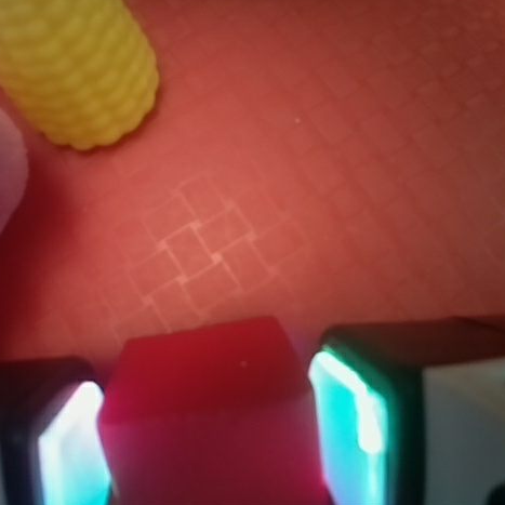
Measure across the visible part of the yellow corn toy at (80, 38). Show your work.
Actual size ~ 2.8 cm
Endpoints: (2, 87), (127, 9)
Size in the image = sqrt((127 - 2)**2 + (87 - 9)**2) = 147 px
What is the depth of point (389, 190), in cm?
7.6
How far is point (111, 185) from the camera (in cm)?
7.9
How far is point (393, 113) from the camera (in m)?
0.080
